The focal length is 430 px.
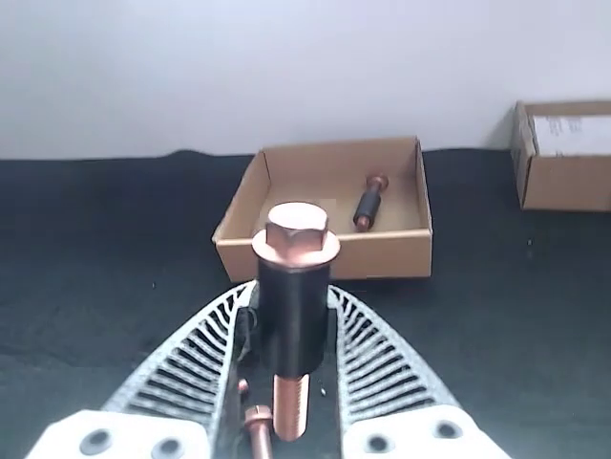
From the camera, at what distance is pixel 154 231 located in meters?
0.430

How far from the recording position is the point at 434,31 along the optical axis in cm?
40.1

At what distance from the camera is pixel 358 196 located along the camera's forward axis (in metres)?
0.417

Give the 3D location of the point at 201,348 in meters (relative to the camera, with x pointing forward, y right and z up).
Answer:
(0.100, -0.023, -0.029)

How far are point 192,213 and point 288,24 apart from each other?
211 millimetres

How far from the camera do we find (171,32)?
0.458 m

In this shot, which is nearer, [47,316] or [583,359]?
[583,359]

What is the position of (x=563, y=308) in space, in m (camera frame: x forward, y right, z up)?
(0.284, 0.172, -0.056)

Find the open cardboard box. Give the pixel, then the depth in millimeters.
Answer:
[372,256], 301 millimeters

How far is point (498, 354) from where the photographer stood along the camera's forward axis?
0.267 m

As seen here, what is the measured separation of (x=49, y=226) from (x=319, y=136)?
0.310 meters

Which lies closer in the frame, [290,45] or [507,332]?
[507,332]

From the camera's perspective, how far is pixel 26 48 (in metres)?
0.499

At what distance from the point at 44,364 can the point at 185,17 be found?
0.345 metres

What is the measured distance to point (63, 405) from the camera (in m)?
0.275

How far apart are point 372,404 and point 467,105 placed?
1.345 feet

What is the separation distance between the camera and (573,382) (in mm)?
245

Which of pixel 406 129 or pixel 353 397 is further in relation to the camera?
pixel 406 129
